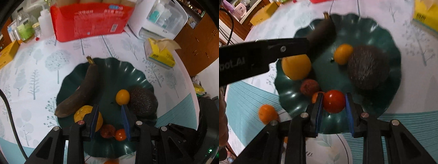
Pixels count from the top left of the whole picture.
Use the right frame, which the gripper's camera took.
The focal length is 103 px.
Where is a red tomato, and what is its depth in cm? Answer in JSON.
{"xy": [333, 101], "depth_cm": 11.3}
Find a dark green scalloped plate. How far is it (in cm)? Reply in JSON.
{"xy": [380, 34], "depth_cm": 16.7}
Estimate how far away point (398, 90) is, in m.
0.14
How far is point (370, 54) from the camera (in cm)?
11.6
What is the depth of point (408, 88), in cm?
13.8
